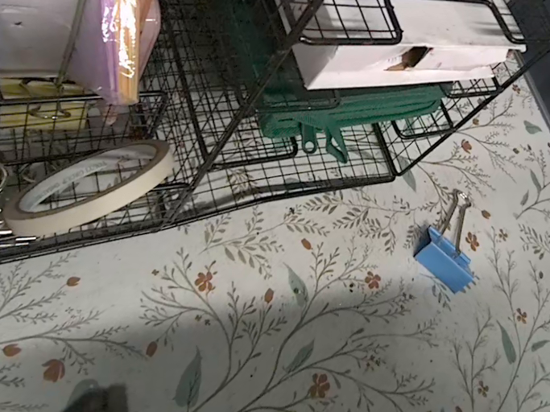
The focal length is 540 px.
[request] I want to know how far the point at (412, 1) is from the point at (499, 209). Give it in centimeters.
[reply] 30.9 cm
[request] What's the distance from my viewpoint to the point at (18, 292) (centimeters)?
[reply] 35.7 cm
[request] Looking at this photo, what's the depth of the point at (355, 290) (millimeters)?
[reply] 442 mm
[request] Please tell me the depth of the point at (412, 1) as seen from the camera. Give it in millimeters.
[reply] 301 mm
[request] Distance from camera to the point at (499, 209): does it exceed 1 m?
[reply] no
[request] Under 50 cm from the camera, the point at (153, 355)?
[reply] yes
